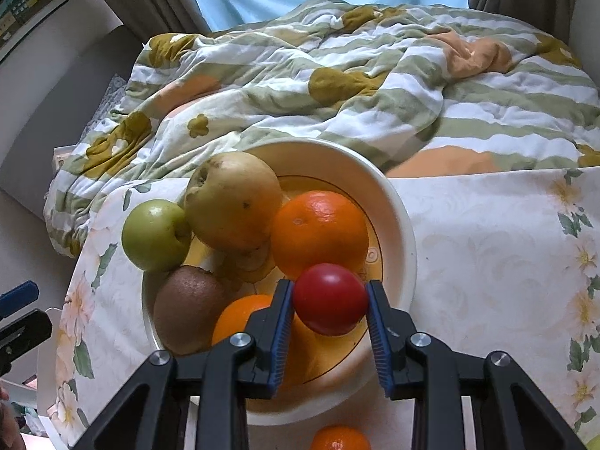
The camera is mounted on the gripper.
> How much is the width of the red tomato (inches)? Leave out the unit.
1.2
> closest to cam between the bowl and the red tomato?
red tomato
